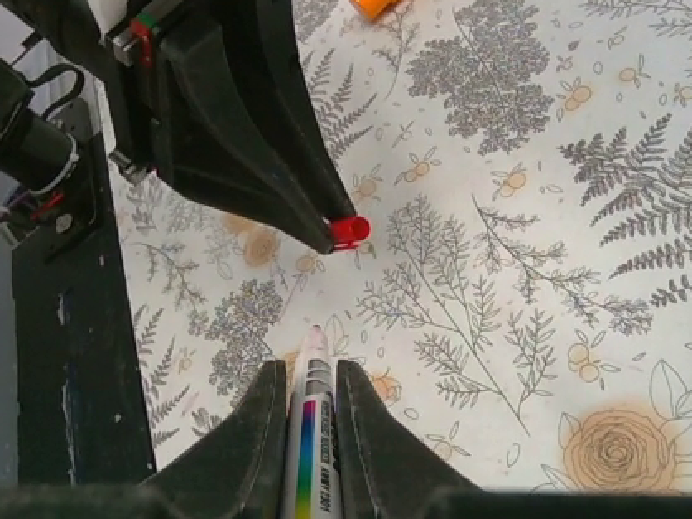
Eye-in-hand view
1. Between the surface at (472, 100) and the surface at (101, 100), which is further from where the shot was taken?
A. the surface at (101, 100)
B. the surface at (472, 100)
A.
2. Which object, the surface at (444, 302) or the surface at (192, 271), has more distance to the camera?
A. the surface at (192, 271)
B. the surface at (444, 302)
A.
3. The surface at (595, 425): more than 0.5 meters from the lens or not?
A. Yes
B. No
B.
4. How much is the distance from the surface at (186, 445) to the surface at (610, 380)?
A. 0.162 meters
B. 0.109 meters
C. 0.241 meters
C.
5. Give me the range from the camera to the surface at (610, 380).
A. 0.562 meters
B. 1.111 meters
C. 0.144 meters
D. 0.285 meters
D.
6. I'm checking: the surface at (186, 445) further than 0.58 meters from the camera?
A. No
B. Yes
A.
